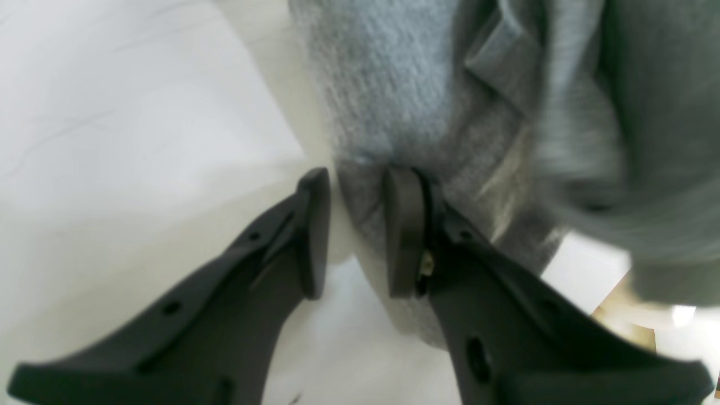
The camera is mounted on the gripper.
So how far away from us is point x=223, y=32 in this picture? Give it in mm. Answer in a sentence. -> Relative to the camera, point x=223, y=32 sits at a depth of 100 millimeters.
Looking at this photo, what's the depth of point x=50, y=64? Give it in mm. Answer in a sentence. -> The image puts point x=50, y=64 at a depth of 84 millimeters.
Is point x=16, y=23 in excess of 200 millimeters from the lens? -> nope
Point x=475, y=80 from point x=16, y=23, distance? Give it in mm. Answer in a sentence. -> The distance of point x=475, y=80 from point x=16, y=23 is about 142 millimeters.
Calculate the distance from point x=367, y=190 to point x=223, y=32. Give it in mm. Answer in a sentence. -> The straight-line distance between point x=367, y=190 and point x=223, y=32 is 71 millimeters.
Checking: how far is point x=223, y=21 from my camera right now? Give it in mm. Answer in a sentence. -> Point x=223, y=21 is at a depth of 101 millimeters.
